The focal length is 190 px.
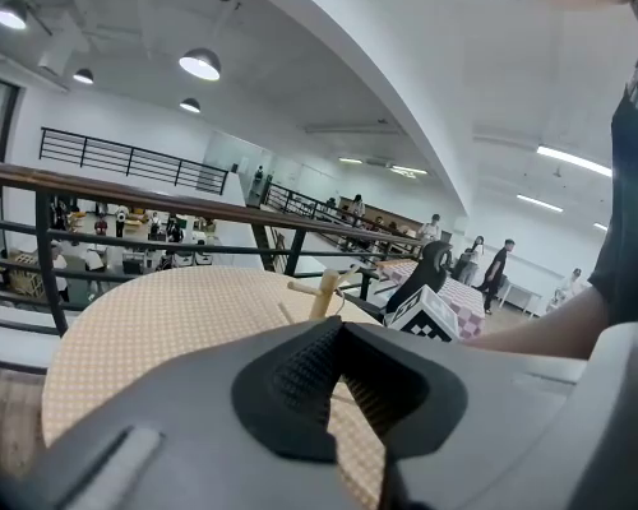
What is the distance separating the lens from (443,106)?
173.3cm

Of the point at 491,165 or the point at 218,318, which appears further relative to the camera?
the point at 491,165

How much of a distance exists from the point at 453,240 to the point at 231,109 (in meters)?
7.898

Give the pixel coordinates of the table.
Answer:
(149, 323)

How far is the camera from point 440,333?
0.593 ft

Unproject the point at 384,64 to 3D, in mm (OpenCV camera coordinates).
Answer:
(436, -1352, 919)

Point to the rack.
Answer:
[320, 293]

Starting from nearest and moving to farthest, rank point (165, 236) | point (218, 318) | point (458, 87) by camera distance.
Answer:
point (218, 318) → point (458, 87) → point (165, 236)

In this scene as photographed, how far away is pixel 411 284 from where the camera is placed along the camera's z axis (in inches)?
46.11

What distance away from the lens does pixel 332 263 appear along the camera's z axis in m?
3.948

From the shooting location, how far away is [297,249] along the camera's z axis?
1.266m

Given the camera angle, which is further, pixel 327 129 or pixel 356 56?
pixel 327 129

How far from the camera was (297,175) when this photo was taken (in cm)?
663.8

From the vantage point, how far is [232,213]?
91.8cm

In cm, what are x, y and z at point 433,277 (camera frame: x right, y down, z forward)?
(62.3, 13.8, 95.5)

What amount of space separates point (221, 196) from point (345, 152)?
466.5cm

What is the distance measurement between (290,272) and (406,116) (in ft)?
5.628

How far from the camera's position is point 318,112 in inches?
187.48

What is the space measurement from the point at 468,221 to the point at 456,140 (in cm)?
341.9

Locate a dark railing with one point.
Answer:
(125, 190)
